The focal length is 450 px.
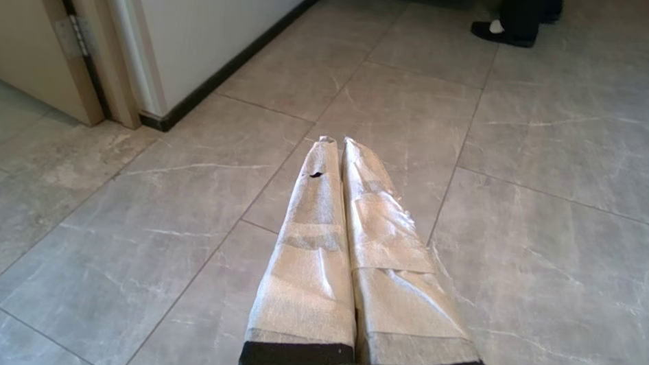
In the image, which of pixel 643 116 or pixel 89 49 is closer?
pixel 89 49

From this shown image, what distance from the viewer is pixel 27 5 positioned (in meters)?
1.026

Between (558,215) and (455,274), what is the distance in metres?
0.332

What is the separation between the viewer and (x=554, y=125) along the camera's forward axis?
1.350 meters

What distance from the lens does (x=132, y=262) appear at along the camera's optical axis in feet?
3.028

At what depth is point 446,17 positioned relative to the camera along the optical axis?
1.860 metres

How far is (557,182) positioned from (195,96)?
1033mm

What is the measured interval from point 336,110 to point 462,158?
1.285 ft

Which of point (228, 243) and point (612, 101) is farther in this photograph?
point (612, 101)

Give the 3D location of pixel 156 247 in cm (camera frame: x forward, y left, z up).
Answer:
(95.3, 36.7, -14.2)

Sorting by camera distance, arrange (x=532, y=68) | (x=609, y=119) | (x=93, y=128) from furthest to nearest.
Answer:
(x=532, y=68) → (x=609, y=119) → (x=93, y=128)

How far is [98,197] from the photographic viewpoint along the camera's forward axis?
1.050 metres

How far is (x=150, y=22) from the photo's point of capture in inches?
42.19

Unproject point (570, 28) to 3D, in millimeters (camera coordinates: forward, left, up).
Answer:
(1833, -977, 615)

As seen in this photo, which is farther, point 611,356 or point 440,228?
point 440,228

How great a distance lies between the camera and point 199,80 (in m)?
1.345

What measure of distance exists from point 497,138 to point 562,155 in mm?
169

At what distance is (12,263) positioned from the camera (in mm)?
904

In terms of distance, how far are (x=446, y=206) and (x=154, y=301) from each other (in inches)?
27.12

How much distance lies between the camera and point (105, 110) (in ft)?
4.139

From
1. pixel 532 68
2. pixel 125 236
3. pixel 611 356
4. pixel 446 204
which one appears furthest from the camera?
pixel 532 68

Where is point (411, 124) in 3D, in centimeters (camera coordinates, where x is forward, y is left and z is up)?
(132.0, -25.1, 16.8)

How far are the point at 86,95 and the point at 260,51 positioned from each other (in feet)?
2.134
